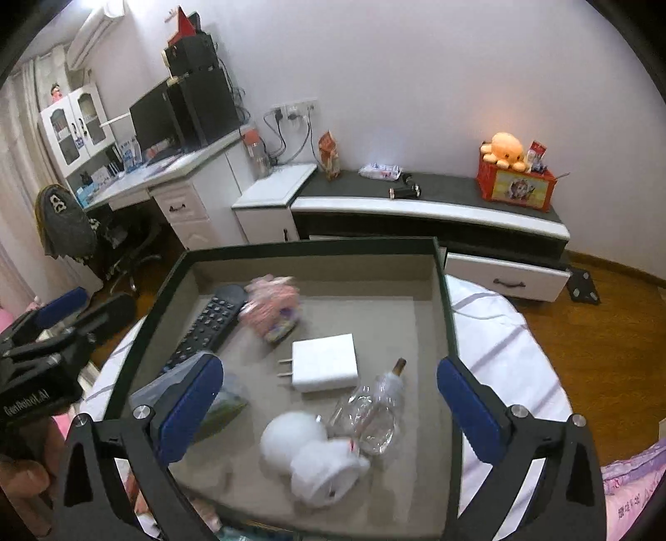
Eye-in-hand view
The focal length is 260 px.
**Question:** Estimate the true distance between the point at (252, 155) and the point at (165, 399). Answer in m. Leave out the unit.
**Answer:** 1.306

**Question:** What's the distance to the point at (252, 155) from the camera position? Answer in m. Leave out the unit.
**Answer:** 1.133

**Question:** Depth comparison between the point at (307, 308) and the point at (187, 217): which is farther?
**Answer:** point at (187, 217)

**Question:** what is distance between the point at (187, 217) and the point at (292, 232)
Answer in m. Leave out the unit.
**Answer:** 0.492

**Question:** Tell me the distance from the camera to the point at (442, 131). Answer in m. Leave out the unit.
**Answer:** 0.903

